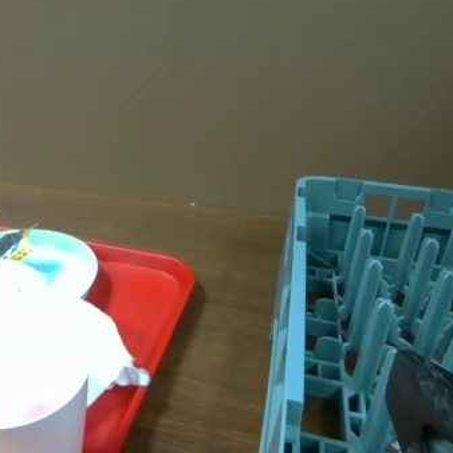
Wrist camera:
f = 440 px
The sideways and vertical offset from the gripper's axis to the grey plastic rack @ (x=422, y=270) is 20.8 cm to the right and 13.0 cm down.
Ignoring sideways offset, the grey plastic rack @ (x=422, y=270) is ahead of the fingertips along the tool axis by 24.8 cm.
